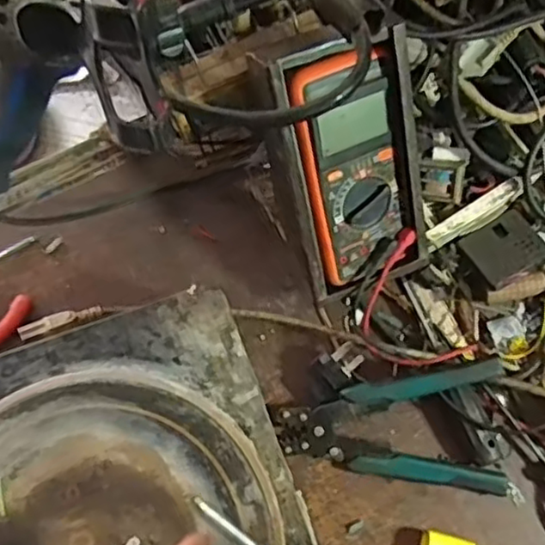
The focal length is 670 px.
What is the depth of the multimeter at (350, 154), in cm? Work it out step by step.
Opposite edges: (332, 54), (358, 275)
Physical span parallel to the image plane ≈ 16.7 cm
Span in the image = √((358 - 332)² + (275 - 54)²) = 223 px
Depth = focal length × physical span / span in the image = 670 × 16.7 / 223 = 50.2 cm
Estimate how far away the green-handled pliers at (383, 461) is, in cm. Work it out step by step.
Opposite edges: (271, 410), (513, 495)
Physical span parallel to the image plane ≈ 20.0 cm
Span in the image = √((513 - 271)² + (495 - 410)²) = 256 px
Depth = focal length × physical span / span in the image = 670 × 20.0 / 256 = 52.3 cm
